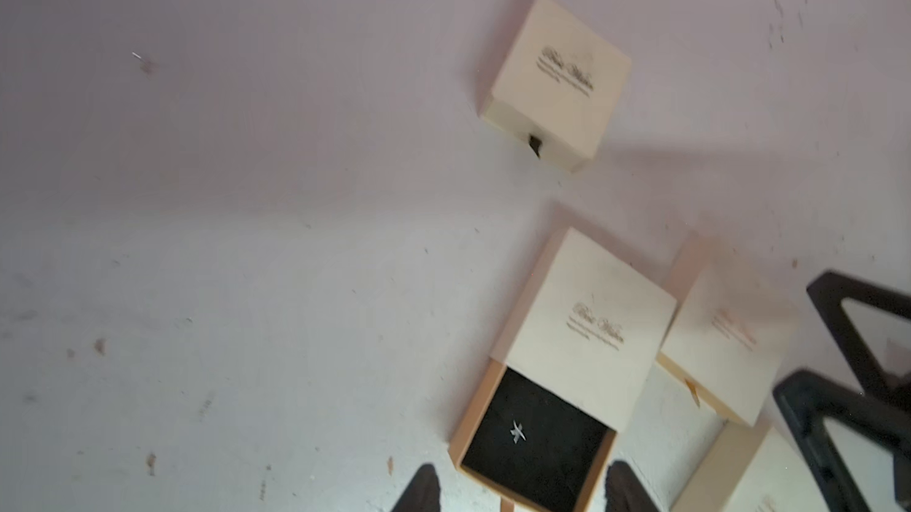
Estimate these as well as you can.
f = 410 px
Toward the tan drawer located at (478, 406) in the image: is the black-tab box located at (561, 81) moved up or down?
down
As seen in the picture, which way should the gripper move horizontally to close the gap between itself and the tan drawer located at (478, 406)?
left
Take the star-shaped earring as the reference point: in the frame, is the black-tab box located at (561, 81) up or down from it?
up
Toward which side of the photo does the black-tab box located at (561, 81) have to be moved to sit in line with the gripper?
left
